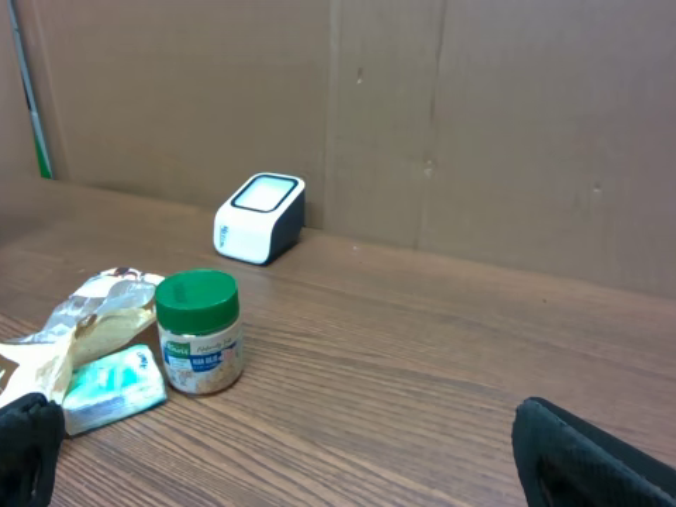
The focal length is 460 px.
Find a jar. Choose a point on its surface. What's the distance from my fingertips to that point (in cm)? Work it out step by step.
Where the fingertips would meet: pixel (295, 419), depth ≈ 9.5 cm
Jar: pixel (197, 307), depth ≈ 34.1 cm
Ahead = object depth - fingertip depth = 34.1 - 9.5 = 24.6 cm
Right of the fingertips ≈ -7.3 cm
Down from the fingertips ≈ 0.7 cm
Straight-line distance = √(ahead² + right² + down²) = √(24.6² + (-7.3)² + 0.7²) = 25.7 cm
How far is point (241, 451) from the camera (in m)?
0.323
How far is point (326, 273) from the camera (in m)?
0.577
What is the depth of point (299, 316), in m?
0.486
